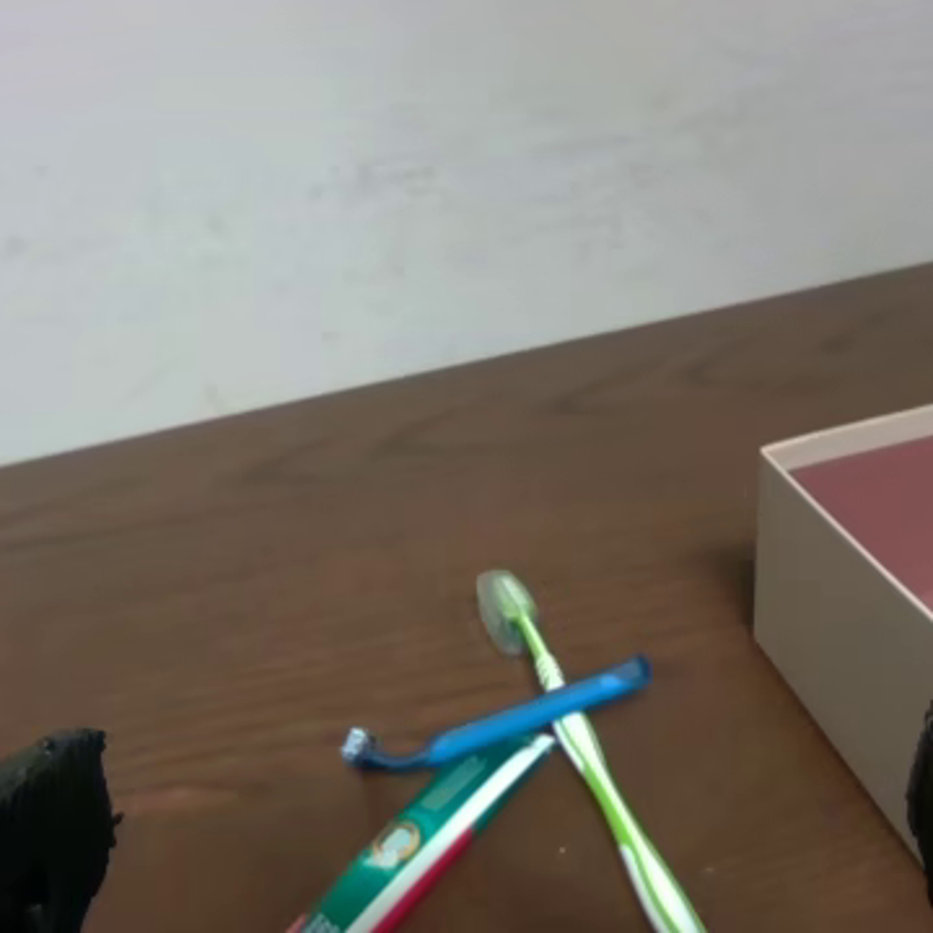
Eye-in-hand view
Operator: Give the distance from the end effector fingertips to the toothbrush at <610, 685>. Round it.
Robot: Roughly 23 centimeters.
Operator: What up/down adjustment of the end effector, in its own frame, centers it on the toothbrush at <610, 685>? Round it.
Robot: 14 centimeters down.
